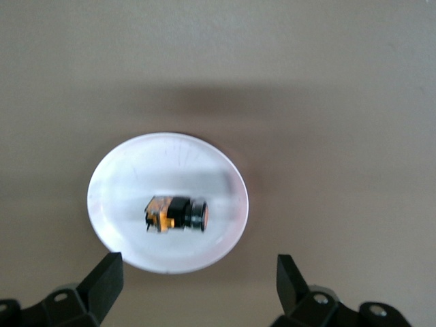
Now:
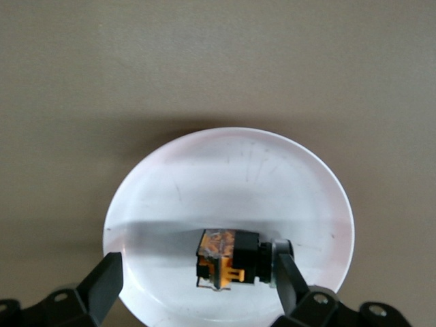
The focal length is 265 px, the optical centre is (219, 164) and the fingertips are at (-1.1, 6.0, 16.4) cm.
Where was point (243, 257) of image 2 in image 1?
[173, 212]
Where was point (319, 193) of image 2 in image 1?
[226, 172]
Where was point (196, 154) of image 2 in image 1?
[144, 148]
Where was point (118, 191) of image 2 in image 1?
[94, 173]
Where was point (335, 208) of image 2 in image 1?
[235, 182]
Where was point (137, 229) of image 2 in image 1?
[110, 197]
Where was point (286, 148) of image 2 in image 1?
[202, 144]
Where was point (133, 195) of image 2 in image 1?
[105, 175]
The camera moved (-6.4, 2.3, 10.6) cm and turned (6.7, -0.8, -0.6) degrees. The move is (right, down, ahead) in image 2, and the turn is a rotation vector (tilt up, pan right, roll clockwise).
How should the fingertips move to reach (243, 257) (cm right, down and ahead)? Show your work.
Same point in image 1: (173, 212)
Lens distortion: small
With the camera's turn undone = (173, 212) rotated by (-6.7, 0.8, 0.6) degrees = (175, 244)
Parallax in x = 175 - 243 = -68 px
Pixels from centre = 175 - 219 = -44 px
Depth = (focal length * move right - pixels from centre * move ahead) / parallax = (265 * (-6.4) - (-44) * 10.6) / (-68) = (-1696 - (-466.4)) / (-68) = -1229.6 / (-68) = 18.1 cm
Right of the camera = (x - centre x) * depth / focal length = (243 - 219) * 18.1 / 265 = 1.6 cm
Down from the camera = (y - centre y) * depth / focal length = (257 - 164) * 18.1 / 265 = 6.4 cm
From the fingertips = (right, down, depth) - fingertips = (1.6, 6.4, 18.1) - (-1.1, 6.0, 16.4) = (2.7, 0.4, 1.7) cm
If I closed now, would that point be between the fingertips? no
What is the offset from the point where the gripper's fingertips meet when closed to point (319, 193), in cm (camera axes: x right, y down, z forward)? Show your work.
Same point in image 1: (226, 172)
Lens distortion: small
With the camera's turn undone = (226, 172) rotated by (-6.7, 0.8, 0.6) degrees = (230, 203)
Parallax in x = 230 - 319 = -89 px
Pixels from centre = 230 - 219 = 11 px
Depth = (focal length * move right - pixels from centre * move ahead) / parallax = (265 * (-6.4) - 11 * 10.6) / (-89) = (-1696 - 116.6) / (-89) = -1812.6 / (-89) = 20.4 cm
Right of the camera = (x - centre x) * depth / focal length = (319 - 219) * 20.4 / 265 = 7.7 cm
Down from the camera = (y - centre y) * depth / focal length = (193 - 164) * 20.4 / 265 = 2.2 cm
From the fingertips = (right, down, depth) - fingertips = (7.7, 2.2, 20.4) - (-1.1, 6.0, 16.4) = (8.8, -3.8, 4.0) cm
If I closed now, would that point be between the fingertips? no
